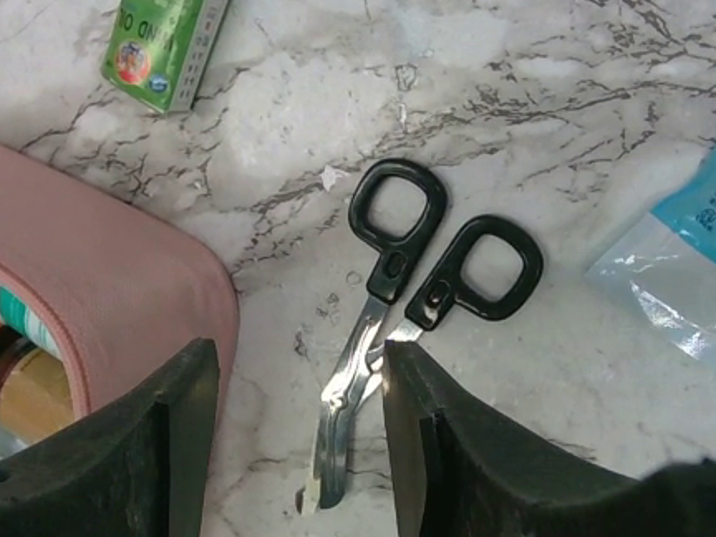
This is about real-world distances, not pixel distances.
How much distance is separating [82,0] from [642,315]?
23.6 cm

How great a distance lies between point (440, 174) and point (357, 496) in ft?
0.42

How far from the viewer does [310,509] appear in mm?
263

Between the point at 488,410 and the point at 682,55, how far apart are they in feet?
0.46

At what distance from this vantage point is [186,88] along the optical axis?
0.23 meters

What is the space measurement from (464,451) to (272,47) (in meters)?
0.18

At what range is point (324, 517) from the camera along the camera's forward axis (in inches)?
10.36

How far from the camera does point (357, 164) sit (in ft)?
0.75

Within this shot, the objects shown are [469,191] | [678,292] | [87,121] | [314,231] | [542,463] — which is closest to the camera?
[542,463]

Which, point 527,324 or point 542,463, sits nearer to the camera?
point 542,463

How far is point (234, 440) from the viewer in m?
0.27

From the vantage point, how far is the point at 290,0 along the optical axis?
22.5cm

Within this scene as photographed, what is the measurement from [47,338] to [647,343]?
0.661 ft

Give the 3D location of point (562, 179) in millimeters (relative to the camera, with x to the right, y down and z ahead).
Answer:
(64, -28, 206)

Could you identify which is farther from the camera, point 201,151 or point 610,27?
point 201,151

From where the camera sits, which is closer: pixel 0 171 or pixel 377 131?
pixel 377 131

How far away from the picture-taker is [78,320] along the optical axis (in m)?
0.18

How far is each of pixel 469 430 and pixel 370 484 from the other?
0.17m

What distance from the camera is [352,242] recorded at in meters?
0.23

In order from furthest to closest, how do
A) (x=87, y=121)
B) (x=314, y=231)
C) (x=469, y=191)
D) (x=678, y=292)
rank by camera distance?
(x=87, y=121) → (x=314, y=231) → (x=469, y=191) → (x=678, y=292)

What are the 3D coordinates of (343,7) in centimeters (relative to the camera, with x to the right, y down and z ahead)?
(-0.5, -8.8, 21.9)

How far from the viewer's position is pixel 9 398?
0.791 ft

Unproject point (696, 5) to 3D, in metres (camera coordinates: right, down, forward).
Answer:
(0.095, -0.073, 0.185)
